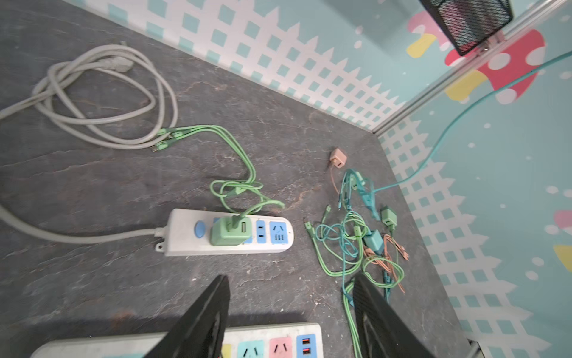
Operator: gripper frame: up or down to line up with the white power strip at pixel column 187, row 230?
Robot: down
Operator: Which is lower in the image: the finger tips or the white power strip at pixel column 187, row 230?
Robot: the finger tips
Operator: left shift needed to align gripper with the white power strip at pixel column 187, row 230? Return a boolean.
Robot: true
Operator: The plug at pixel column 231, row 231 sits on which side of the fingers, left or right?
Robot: left
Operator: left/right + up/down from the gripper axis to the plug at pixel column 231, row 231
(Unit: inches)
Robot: 2.7 in left and 3.1 in down
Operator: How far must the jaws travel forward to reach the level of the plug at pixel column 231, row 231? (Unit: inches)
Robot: 4.9 in
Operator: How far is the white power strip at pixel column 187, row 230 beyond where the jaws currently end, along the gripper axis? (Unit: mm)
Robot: 138 mm
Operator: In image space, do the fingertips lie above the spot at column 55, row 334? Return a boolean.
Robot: true
